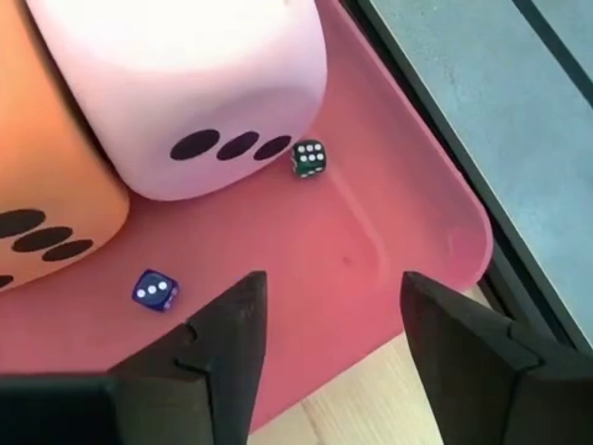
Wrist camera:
From the camera's viewpoint, the closer of the orange die at column 20, row 198 and the small green die at column 308, row 150 is the orange die.
Looking through the camera, the red tray is about 193 mm away.
The physical width of the small blue die at column 157, row 288 comes out to 16 mm.
